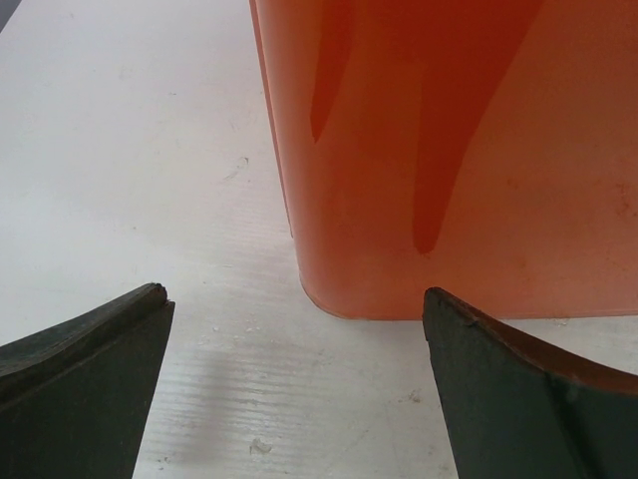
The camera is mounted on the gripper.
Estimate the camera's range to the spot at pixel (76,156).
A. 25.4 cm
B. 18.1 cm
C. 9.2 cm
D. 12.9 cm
A
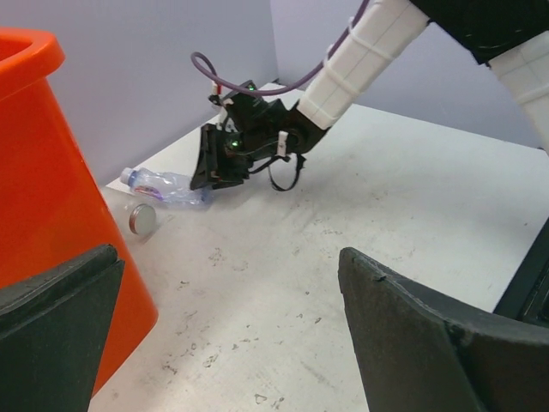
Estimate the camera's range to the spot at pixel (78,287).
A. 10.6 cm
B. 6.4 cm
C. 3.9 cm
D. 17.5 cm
A
